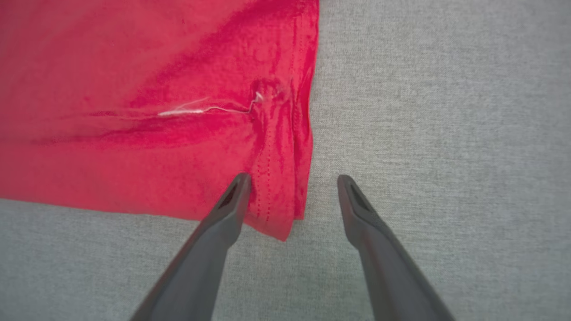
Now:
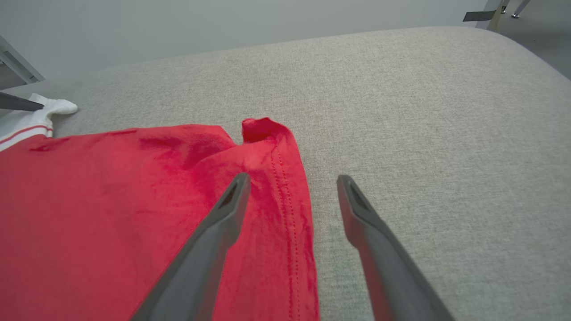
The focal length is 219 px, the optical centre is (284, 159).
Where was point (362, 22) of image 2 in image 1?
out of view
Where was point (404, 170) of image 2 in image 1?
[486, 54]
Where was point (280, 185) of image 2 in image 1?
moved
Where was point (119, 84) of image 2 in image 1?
out of view
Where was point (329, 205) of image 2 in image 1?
[393, 84]
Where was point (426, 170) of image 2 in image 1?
[510, 58]
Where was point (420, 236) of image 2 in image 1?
[485, 126]
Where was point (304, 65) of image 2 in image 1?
out of view
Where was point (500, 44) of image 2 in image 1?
out of view
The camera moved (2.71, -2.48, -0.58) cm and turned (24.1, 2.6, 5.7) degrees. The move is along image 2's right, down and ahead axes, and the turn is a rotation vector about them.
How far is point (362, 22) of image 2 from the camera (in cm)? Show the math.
Match in image 1: out of view, so can't triangulate
Depth ≈ 47.7 cm
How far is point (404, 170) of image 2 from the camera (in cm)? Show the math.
Match in image 1: (486, 54)
Lens distortion: too large to triangulate
Depth ≈ 15.8 cm
